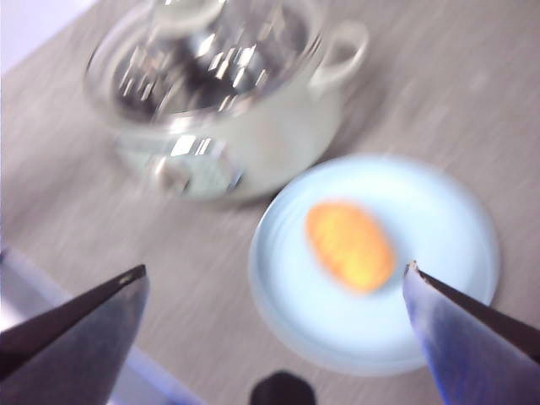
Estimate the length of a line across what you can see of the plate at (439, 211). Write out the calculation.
True size ~ 22.3 cm
Edges: (282, 341), (456, 182)
Apparent size = sqrt((456 - 282)**2 + (341 - 182)**2) = 236 px
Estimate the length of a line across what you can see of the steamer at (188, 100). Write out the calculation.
True size ~ 24.1 cm
Edges: (89, 100), (342, 100)
Apparent size = 342 - 89 = 253 px
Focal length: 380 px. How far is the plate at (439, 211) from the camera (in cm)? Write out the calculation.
Depth = focal length * true size / apparent size = 380 * 22.3 / 236 = 35.9 cm
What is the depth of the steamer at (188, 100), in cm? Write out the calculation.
Depth = focal length * true size / apparent size = 380 * 24.1 / 253 = 36.2 cm
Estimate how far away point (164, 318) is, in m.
0.36
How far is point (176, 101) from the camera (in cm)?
43.5
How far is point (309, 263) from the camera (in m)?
0.35
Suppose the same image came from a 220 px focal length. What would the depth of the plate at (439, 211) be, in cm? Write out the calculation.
Depth = focal length * true size / apparent size = 220 * 22.3 / 236 = 20.8 cm
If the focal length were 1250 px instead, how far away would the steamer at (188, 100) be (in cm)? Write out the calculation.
Depth = focal length * true size / apparent size = 1250 * 24.1 / 253 = 119.1 cm
